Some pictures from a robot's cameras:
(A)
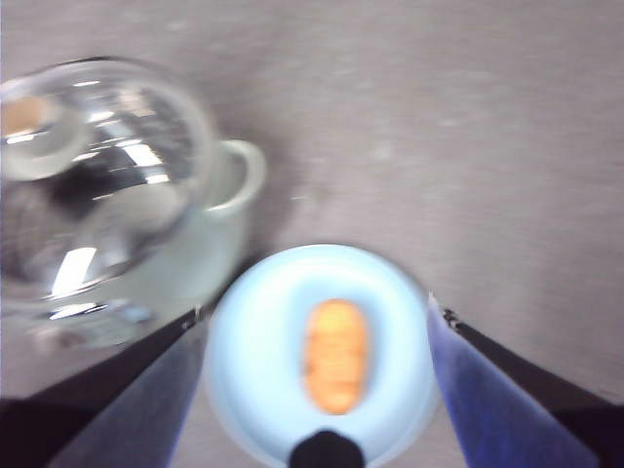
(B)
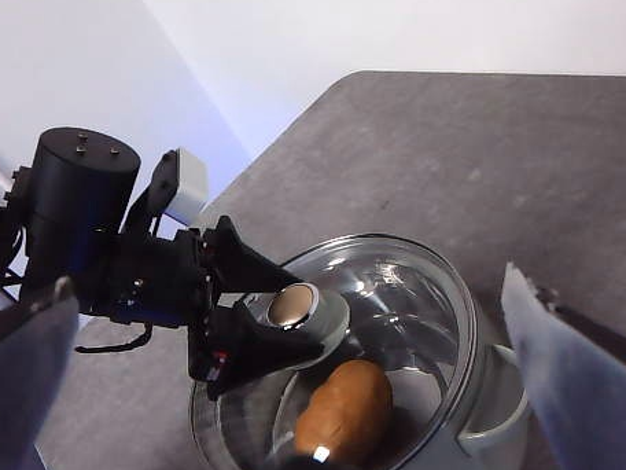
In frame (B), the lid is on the right.
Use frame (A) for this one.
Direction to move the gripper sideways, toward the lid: left.
